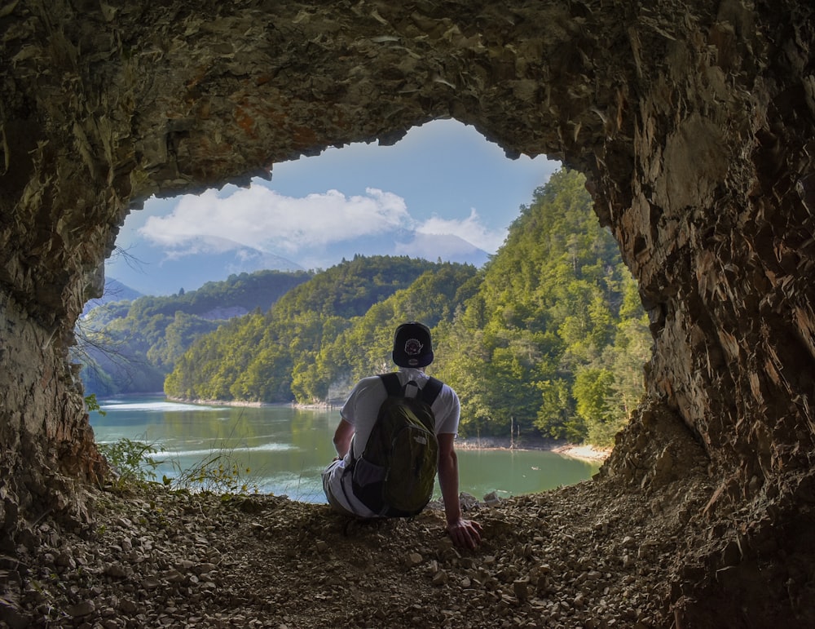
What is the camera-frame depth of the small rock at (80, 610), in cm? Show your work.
Opposite edges: (68, 613), (94, 604)
Actual size across the view ≈ 10.0 cm
Size in pixels = sqrt((94 - 68)^2 + (613 - 604)^2) = 28 px
Focal length ≈ 510 px
Depth = focal length * actual size / size in pixels = 510 * 10.0 / 28 = 182.1 cm
